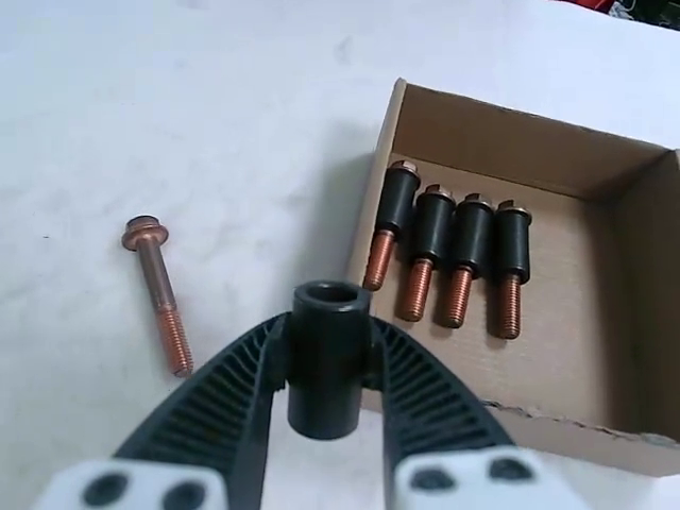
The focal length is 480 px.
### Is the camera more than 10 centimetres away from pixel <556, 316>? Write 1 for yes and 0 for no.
1

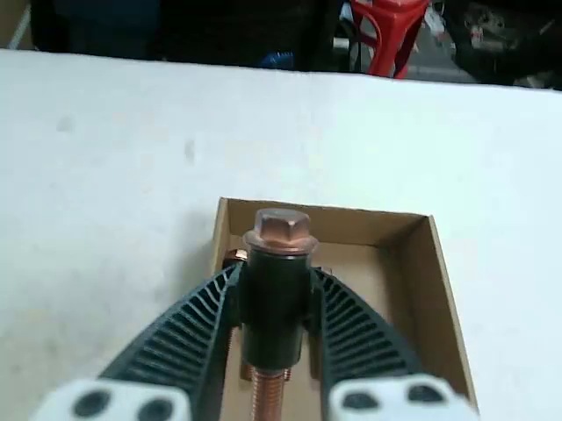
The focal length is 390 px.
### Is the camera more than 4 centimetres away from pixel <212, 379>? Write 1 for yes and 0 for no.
1

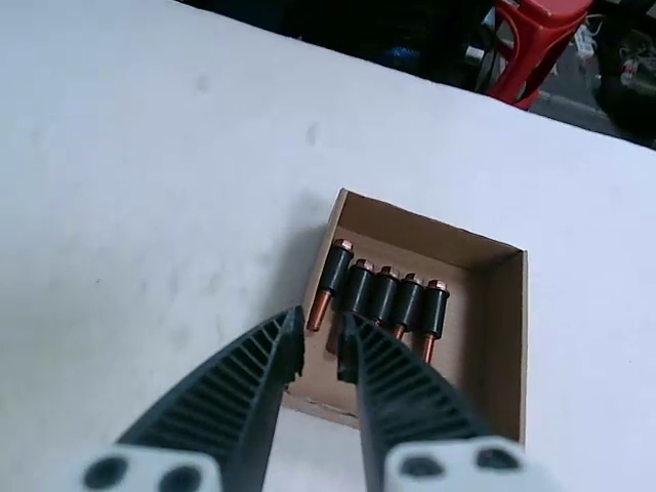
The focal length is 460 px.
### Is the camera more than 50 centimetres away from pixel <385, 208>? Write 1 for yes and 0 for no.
0

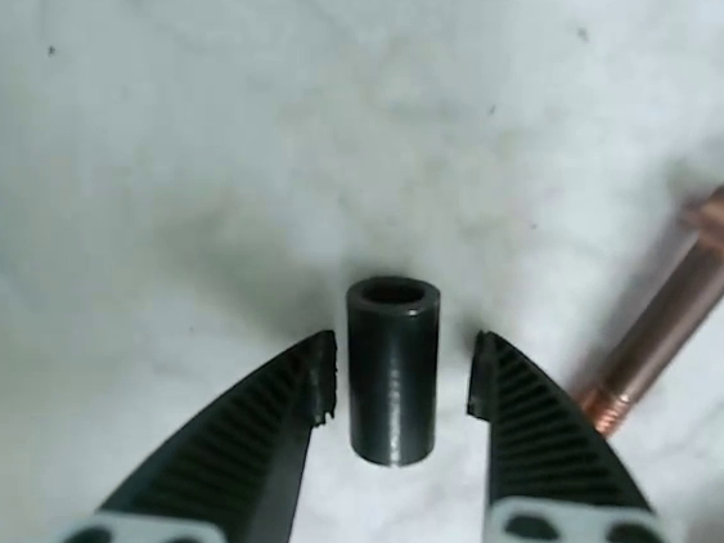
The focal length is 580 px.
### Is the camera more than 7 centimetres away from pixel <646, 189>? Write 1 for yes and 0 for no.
1

